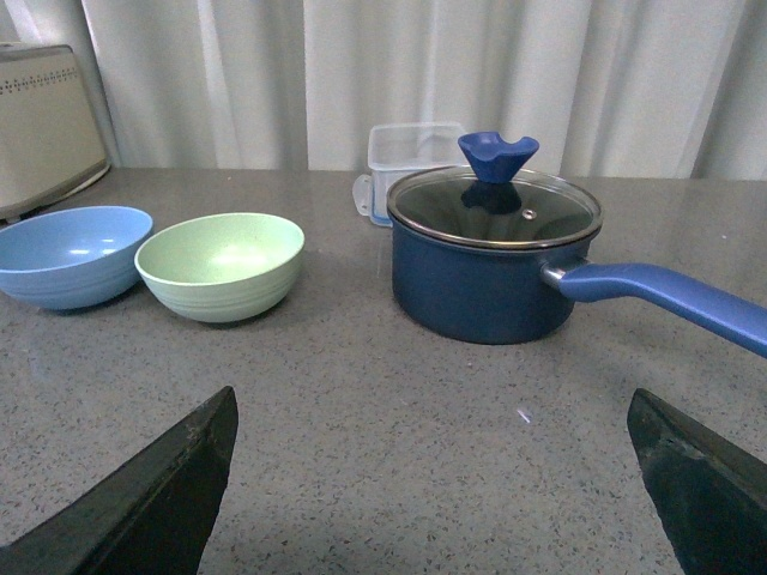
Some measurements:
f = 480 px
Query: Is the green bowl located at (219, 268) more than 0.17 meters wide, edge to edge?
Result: nope
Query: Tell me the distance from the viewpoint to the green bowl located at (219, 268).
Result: Depth: 0.440 meters.
